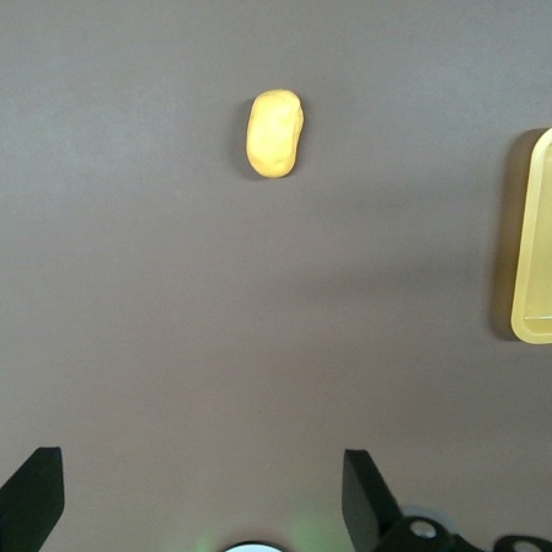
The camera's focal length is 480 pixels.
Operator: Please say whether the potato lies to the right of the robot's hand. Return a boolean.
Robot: True
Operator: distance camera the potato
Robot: 50.2 cm.
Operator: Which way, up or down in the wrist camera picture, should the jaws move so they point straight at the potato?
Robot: Up.
